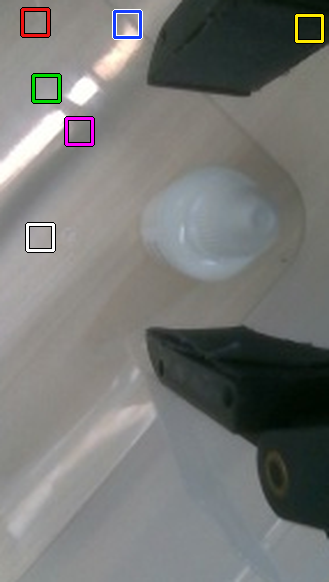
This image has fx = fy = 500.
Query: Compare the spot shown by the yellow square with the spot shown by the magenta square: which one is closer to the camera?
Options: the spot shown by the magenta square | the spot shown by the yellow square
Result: the spot shown by the yellow square
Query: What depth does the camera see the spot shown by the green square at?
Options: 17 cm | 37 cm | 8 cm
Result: 17 cm
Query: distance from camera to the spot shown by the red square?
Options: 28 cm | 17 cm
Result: 17 cm
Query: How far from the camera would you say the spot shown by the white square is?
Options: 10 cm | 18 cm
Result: 18 cm
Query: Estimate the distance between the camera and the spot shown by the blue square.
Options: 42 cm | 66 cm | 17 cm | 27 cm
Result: 17 cm
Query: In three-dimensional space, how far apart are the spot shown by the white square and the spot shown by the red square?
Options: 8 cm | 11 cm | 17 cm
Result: 8 cm
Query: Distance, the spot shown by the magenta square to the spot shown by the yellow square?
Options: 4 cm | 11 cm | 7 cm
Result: 11 cm
